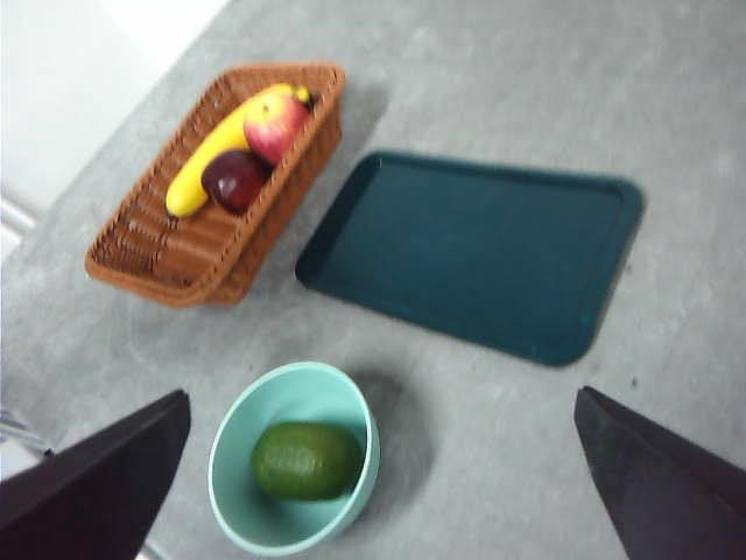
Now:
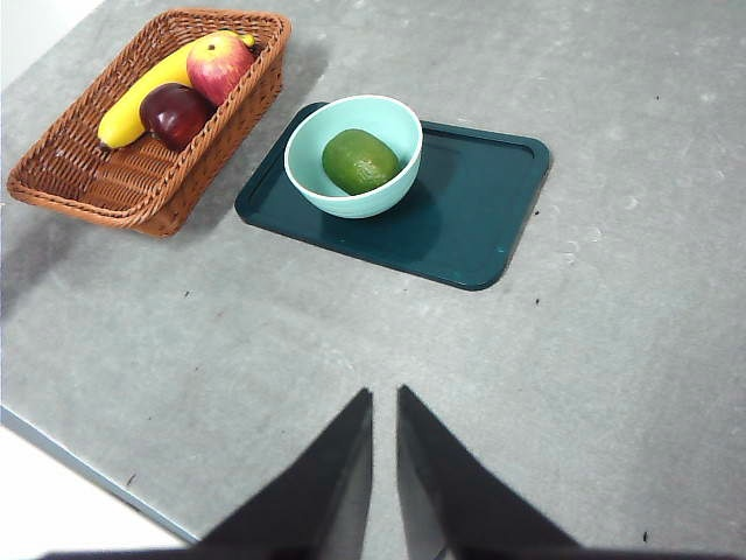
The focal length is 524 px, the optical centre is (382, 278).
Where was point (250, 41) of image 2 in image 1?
[304, 95]
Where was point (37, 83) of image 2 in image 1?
[120, 148]
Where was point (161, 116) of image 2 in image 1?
[221, 182]
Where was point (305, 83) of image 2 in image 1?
[365, 129]
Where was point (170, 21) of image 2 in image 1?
[230, 80]
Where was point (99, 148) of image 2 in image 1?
[168, 218]
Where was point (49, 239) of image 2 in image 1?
[128, 309]
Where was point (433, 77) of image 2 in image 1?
[500, 110]
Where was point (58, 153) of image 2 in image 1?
[131, 227]
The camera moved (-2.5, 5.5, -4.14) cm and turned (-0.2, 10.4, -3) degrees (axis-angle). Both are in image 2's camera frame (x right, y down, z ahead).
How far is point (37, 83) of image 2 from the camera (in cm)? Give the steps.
In image 1: (120, 148)
Lens distortion: small
Corrected for the turn = (120, 148) rotated by (0.2, -10.4, 3) degrees = (-4, 113)
Parallax in x = -4 - 37 = -41 px
Pixels from centre = -4 - 382 = -386 px
Depth = (focal length * move right - pixels from centre * move ahead) / parallax = (524 * (-2.5) - (-386) * (-4.14)) / (-41) = (-1310 - 1598.04) / (-41) = -2908.04 / (-41) = 70.9 cm
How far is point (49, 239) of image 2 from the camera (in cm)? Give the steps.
In image 1: (128, 309)
Lens distortion: small
Corrected for the turn = (128, 309) rotated by (0.2, -10.4, 3) degrees = (-4, 293)
Parallax in y = 293 - 239 = 54 px
Pixels from centre = 293 - 278 = 15 px
Depth = (focal length * move down - pixels from centre * move ahead) / parallax = (524 * 5.5 - 15 * (-4.14)) / 54 = (2882 - (-62.1)) / 54 = 2944.1 / 54 = 54.5 cm
